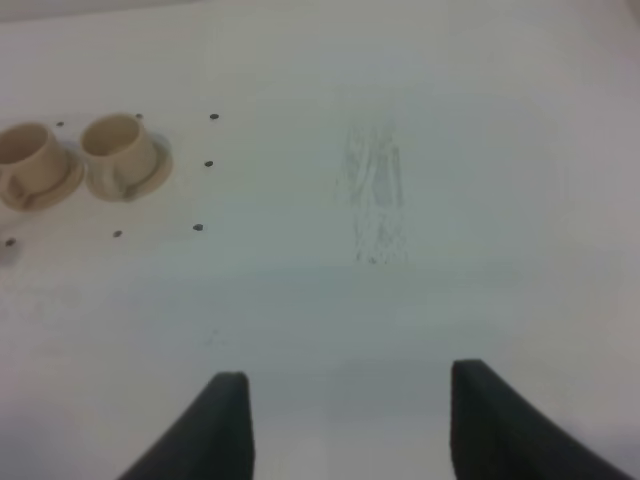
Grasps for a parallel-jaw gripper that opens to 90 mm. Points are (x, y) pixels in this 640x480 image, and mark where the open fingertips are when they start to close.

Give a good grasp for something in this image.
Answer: [[77, 179], [167, 144]]

